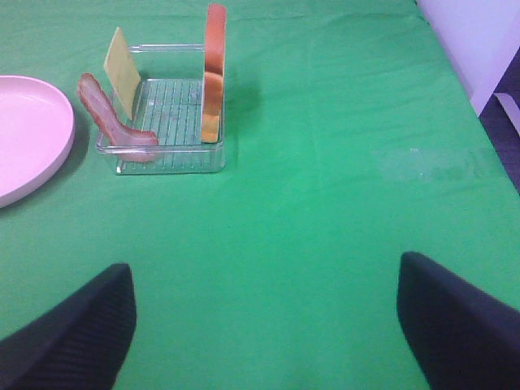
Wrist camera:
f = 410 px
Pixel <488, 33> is 40 millimeters above the table.
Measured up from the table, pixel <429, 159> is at 0 millimeters.
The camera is 348 millimeters above the table.
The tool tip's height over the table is 234 millimeters.
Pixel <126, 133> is 18 millimeters above the table.
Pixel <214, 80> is 88 millimeters above the table.
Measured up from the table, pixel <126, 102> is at 16 millimeters.
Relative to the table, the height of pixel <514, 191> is 0 millimeters.
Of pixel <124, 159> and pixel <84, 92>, pixel <84, 92> is higher.
